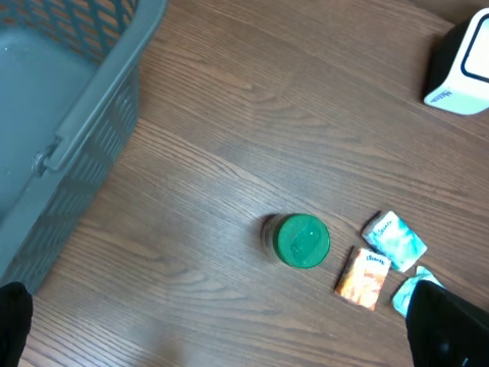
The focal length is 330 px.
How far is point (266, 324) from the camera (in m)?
0.47
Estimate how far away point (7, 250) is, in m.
0.21
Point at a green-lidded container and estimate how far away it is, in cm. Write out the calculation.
Location: (294, 232)
Opposite edges: (295, 214), (295, 267)
Span in the image = 267 − 214 = 53 px
Physical span ≈ 6.3 cm
Depth = focal length × physical span / span in the image = 330 × 6.3 / 53 = 39.2 cm
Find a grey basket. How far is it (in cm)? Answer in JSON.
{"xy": [9, 116], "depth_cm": 46.3}
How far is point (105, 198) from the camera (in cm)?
46.5
